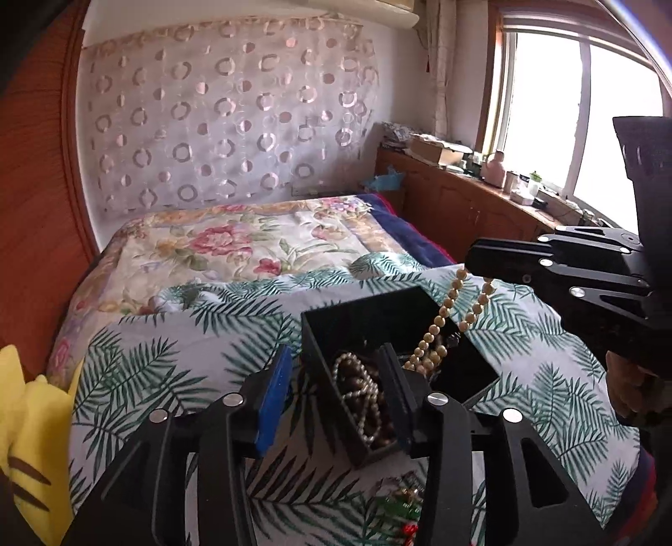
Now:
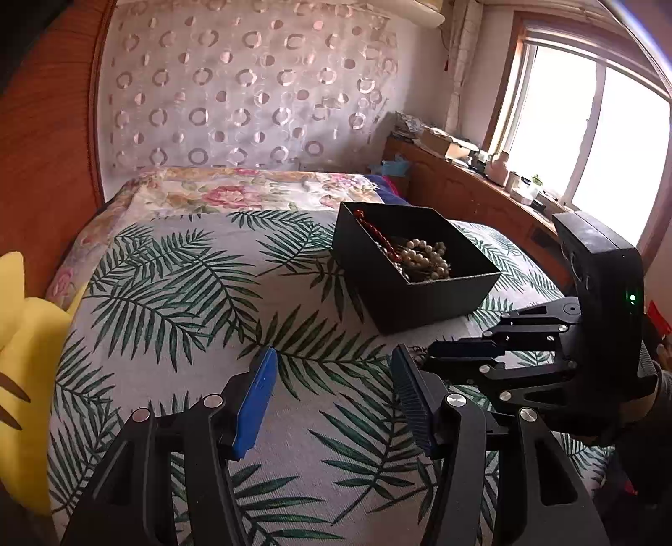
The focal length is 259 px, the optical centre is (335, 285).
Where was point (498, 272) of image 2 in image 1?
[496, 377]
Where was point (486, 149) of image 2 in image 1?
[479, 150]
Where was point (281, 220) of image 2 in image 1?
[248, 315]
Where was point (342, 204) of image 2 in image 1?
[303, 316]
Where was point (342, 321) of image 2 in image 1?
[313, 457]
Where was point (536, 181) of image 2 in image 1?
[535, 177]
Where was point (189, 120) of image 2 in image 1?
[173, 157]
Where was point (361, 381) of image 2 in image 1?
[331, 521]
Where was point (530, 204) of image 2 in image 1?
[531, 204]
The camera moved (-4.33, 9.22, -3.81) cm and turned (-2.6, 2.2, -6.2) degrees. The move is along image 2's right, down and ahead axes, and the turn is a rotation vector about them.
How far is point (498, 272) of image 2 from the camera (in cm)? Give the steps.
Same point in image 1: (496, 377)
Lens distortion: too large to triangulate
Depth by eye ≈ 21.6 cm
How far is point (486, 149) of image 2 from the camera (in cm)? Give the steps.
Same point in image 1: (479, 150)
Lens distortion: too large to triangulate
Depth by eye ≈ 154.3 cm
